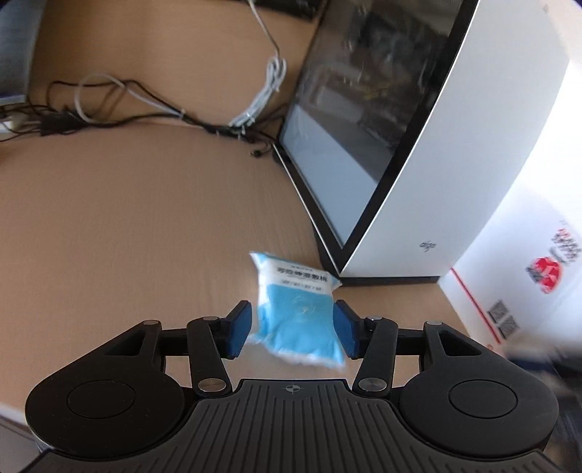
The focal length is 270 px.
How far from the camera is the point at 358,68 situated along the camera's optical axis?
26.3 cm

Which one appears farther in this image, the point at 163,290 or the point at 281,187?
the point at 281,187

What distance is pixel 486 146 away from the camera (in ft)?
0.67

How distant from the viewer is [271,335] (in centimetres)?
18.7

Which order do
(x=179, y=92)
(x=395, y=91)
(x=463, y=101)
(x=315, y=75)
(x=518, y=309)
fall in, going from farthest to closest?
(x=179, y=92) > (x=315, y=75) > (x=518, y=309) > (x=395, y=91) > (x=463, y=101)

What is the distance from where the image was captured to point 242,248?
0.981 ft

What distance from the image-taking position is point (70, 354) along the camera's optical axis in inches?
5.71

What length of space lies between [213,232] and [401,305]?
0.783 feet

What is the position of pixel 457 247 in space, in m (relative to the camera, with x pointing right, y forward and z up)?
(0.223, 0.312, -0.004)

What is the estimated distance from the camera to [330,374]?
0.21m

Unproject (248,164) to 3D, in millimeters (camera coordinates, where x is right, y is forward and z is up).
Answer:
(-68, 460, 138)

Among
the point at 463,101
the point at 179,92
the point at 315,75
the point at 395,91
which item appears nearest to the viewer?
the point at 463,101

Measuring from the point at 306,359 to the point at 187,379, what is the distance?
8.9cm

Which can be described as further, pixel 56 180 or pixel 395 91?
pixel 56 180

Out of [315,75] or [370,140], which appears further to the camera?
[315,75]

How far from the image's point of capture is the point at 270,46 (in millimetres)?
424

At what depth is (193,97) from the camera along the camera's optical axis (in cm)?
46.9

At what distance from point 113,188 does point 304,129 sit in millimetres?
296

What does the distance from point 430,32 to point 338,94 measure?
0.16m

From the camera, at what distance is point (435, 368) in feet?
0.21

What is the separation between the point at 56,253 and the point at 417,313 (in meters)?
0.41

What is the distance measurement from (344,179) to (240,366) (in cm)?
21.3

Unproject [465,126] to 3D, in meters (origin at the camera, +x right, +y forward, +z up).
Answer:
(0.153, 0.185, 0.102)
